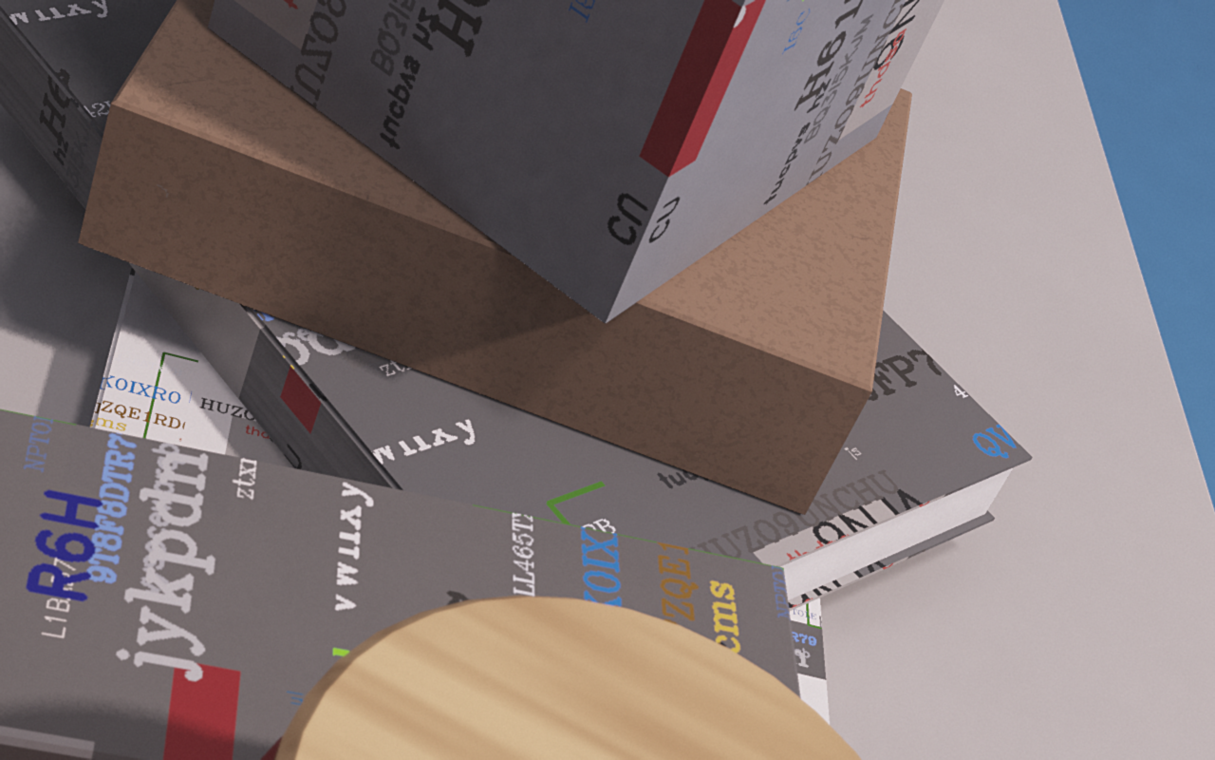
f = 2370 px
In this image, the depth of the point at [767, 294] is roughly 48 cm.
In camera coordinates, the point at [1063, 37] has a depth of 75 cm.
From the viewpoint of this photo, the point at [399, 22] is 45 cm away.
The extra depth of the point at [444, 32] over the point at [597, 651] is 16 cm.
